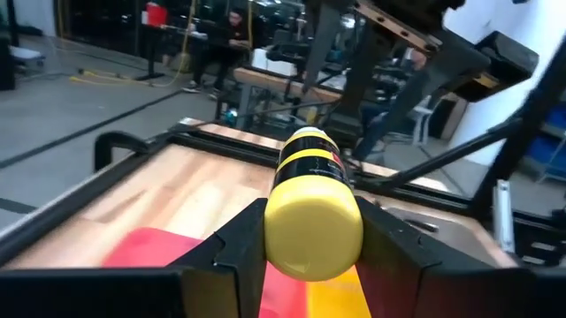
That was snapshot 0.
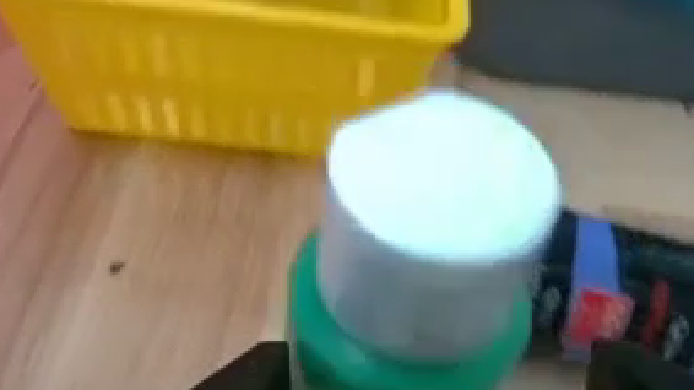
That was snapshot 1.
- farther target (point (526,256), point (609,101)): point (609,101)
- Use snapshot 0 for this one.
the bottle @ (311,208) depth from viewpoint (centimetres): 8.8
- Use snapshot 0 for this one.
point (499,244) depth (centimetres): 57.4
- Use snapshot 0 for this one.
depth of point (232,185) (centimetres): 55.1
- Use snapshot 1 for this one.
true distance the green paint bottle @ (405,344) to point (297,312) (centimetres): 1.6
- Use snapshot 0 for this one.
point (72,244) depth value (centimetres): 34.2
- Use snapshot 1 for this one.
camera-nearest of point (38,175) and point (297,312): point (297,312)
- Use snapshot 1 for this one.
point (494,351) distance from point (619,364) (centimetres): 1.6
